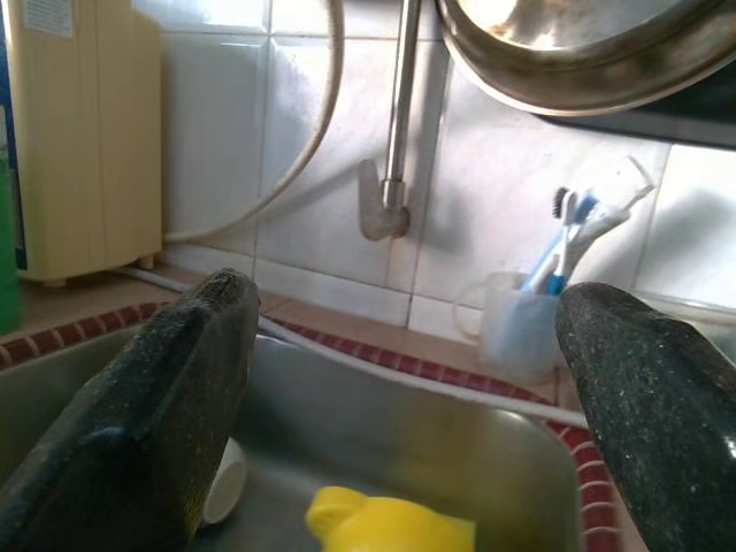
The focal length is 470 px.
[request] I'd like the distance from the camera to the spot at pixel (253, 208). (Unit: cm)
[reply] Somewhere near 50.0 centimetres.
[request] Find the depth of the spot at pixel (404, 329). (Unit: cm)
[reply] About 47.2 centimetres.
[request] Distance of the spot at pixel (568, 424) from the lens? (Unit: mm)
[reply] Around 328 millimetres.
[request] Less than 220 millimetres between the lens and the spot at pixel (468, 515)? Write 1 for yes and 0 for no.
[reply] 0
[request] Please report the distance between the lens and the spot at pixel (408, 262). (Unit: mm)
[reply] Estimated at 465 millimetres.
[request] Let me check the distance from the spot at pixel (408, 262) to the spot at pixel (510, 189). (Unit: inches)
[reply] It comes to 4.7 inches.
